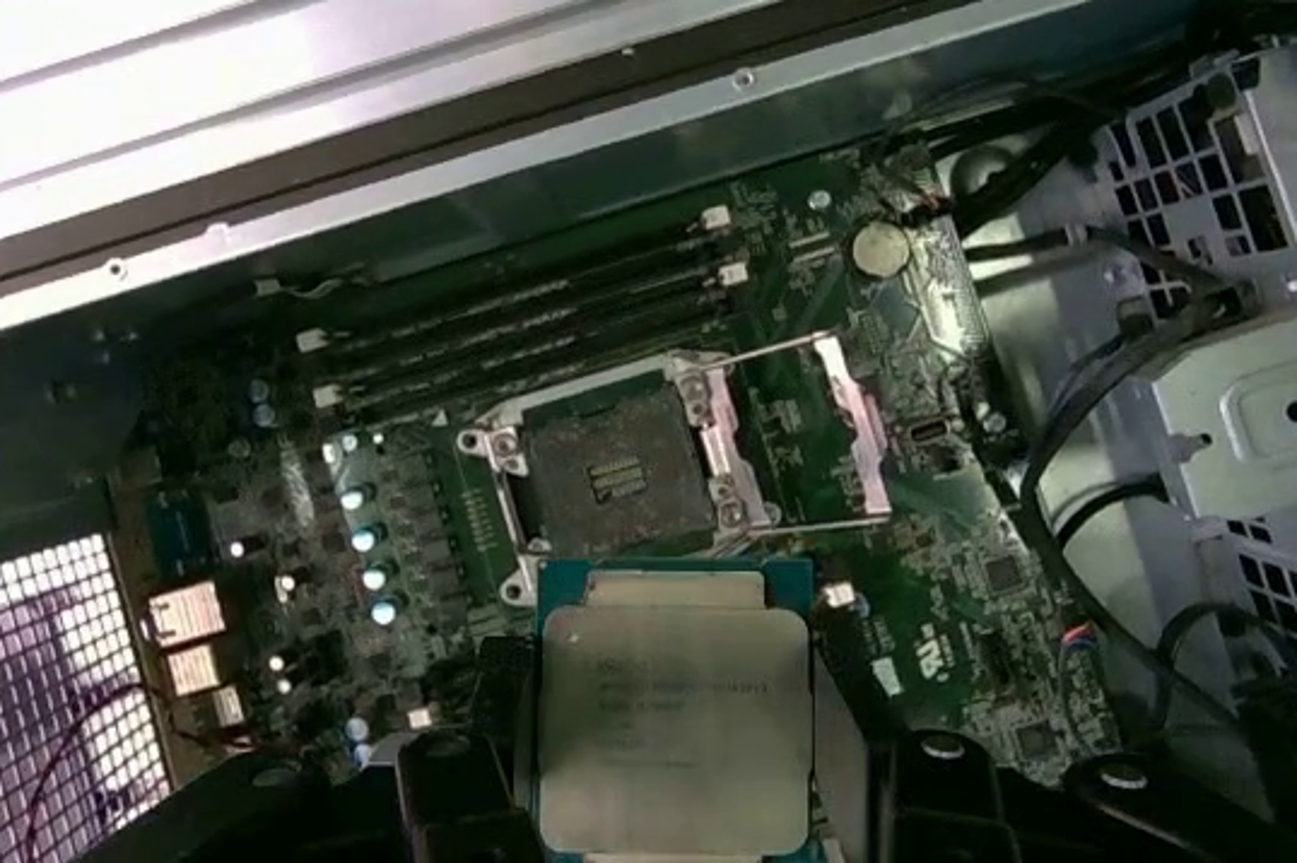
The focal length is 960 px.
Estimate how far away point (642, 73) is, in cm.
19.9
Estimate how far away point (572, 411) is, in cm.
34.2
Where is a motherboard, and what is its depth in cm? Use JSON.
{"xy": [743, 367], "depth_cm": 34.4}
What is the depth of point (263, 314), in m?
0.341
